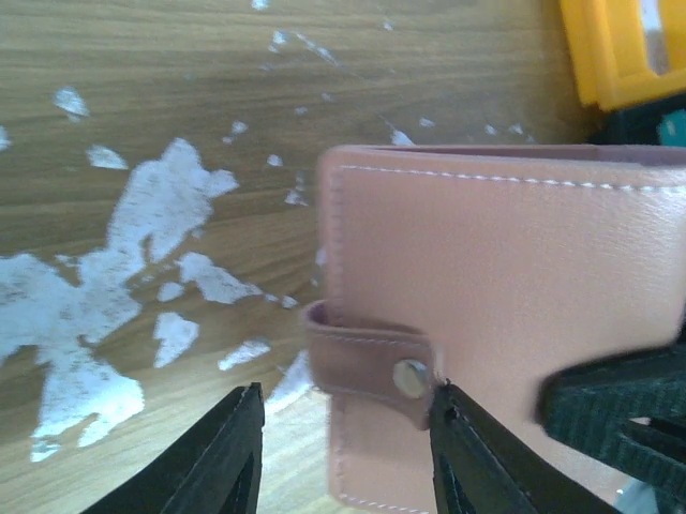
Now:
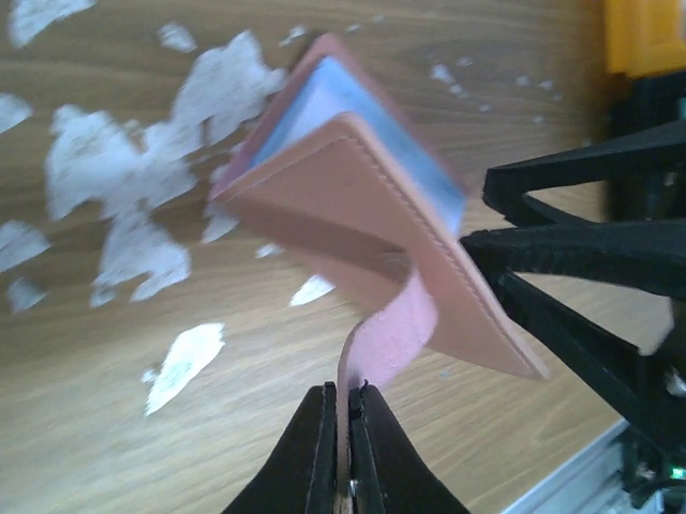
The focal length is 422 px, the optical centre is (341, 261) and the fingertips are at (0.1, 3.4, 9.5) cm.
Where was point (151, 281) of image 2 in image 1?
[100, 421]
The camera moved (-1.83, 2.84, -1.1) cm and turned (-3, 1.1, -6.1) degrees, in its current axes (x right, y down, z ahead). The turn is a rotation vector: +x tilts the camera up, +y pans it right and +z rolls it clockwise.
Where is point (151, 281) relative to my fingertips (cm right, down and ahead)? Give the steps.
Same point in image 1: (100, 421)
Lens distortion: small
Corrected for the turn = (100, 421) rotated by (3, -1.1, 6.1) degrees = (79, 371)
Disparity in y = 371 − 281 = 90 px
Pixels from centre = 371 − 261 = 110 px
Depth = (focal length × move down − pixels from centre × move ahead) ÷ disparity = (422 × 2.84 − 110 × (-1.1)) ÷ 90 = (1198.48 − (-121)) ÷ 90 = 1319.48 ÷ 90 = 14.7 cm
Right of the camera = (x − centre x) × depth ÷ focal length = (151 − 341) × 14.7 ÷ 422 = -6.6 cm
Down from the camera = (y − centre y) × depth ÷ focal length = (281 − 261) × 14.7 ÷ 422 = 0.7 cm
Offset = (right, down, depth) − fingertips = (-6.6, 0.7, 14.7) − (0.1, 3.4, 9.5) = (-6.7, -2.7, 5.2) cm
Would the fingertips close on that exact spot? no
